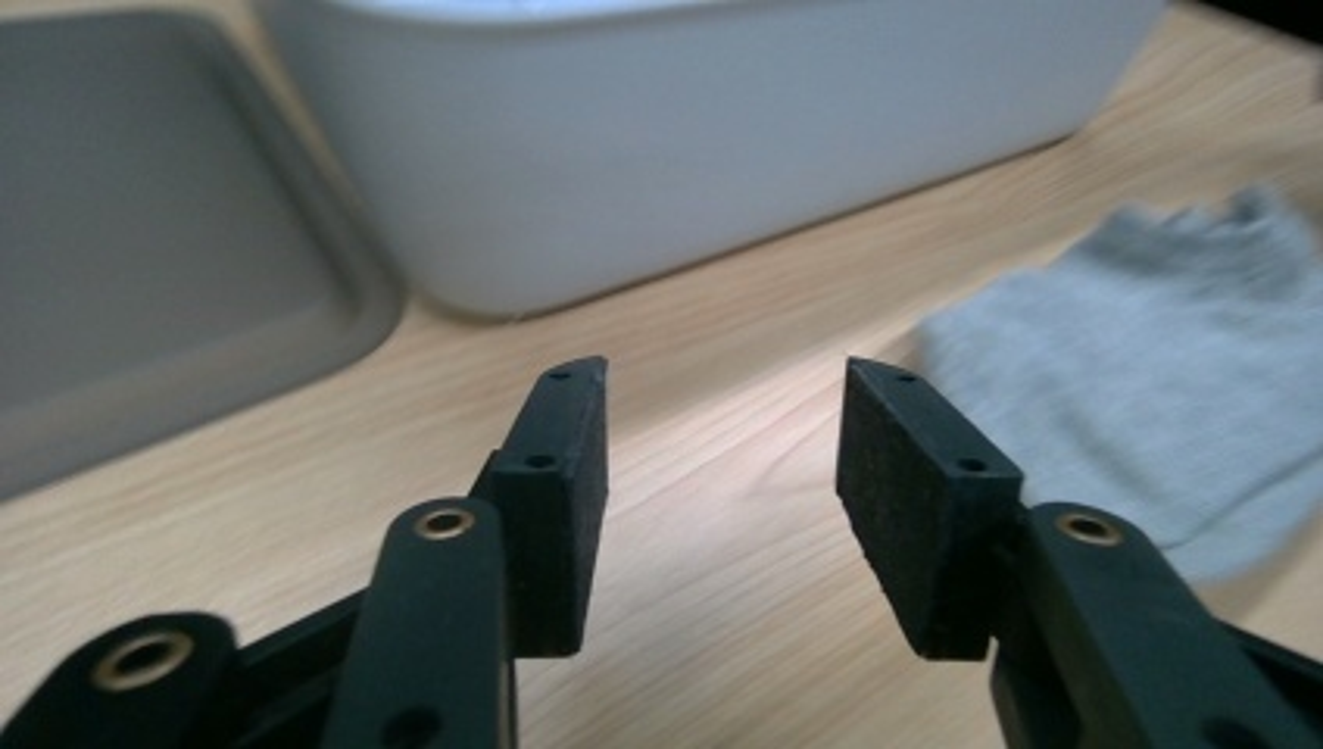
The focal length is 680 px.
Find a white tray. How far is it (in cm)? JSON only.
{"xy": [703, 141], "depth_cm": 16.5}
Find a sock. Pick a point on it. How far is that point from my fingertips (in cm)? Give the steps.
Where the fingertips would meet: at (719, 419), depth ~ 11.4 cm
Sock: at (1156, 388), depth ~ 16.9 cm
Ahead = object depth - fingertip depth = 16.9 - 11.4 = 5.5 cm
Right of the fingertips ~ 11.5 cm
Down from the fingertips ~ -0.4 cm
Distance = sqrt(ahead**2 + right**2 + down**2) = sqrt(5.5**2 + 11.5**2 + (-0.4)**2) = 12.8 cm
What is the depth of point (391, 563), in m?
0.063
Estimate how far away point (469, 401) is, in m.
0.161
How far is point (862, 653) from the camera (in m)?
0.129
